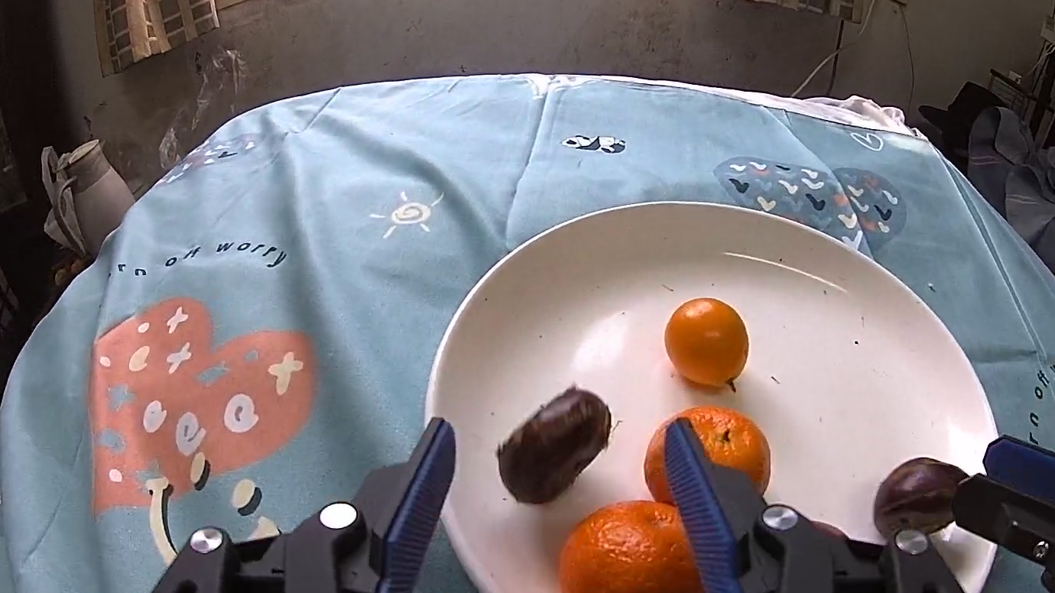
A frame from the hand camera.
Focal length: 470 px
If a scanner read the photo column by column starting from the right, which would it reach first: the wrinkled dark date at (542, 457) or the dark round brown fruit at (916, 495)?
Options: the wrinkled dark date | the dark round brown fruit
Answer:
the dark round brown fruit
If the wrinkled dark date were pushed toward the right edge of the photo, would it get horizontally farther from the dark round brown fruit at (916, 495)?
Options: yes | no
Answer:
no
